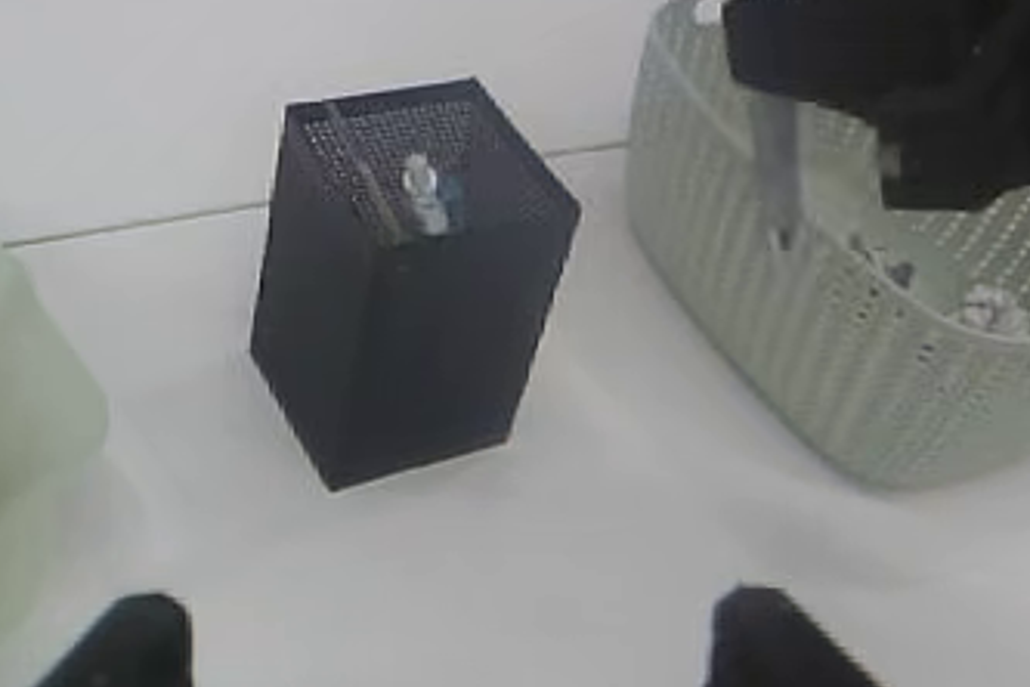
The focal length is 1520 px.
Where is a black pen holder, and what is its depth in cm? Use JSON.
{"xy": [425, 224], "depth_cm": 44.3}
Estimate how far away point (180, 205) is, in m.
0.600
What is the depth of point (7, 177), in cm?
59.3
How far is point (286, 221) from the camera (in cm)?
48.8
